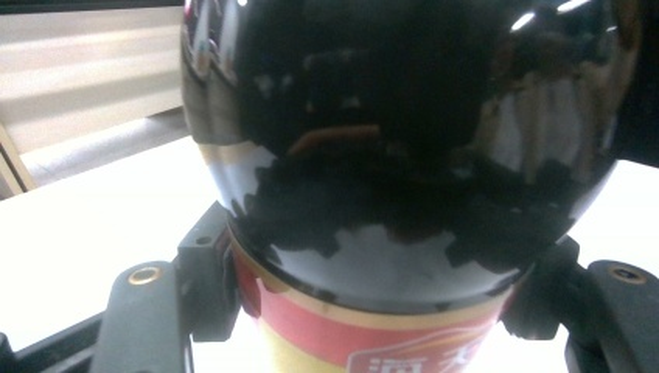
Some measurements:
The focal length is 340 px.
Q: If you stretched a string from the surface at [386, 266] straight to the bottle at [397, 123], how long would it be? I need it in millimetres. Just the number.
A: 22
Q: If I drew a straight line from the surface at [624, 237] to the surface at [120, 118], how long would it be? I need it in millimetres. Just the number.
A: 1558
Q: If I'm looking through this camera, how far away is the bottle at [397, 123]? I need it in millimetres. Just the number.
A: 40
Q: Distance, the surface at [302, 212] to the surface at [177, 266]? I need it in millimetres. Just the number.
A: 42
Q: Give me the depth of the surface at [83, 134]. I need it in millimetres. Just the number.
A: 1254
